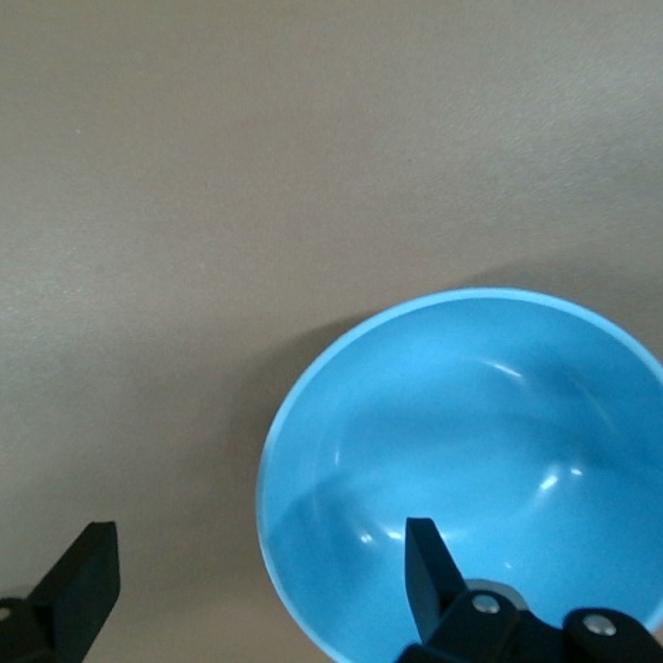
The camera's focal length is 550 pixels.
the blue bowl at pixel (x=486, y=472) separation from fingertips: 3.4 inches
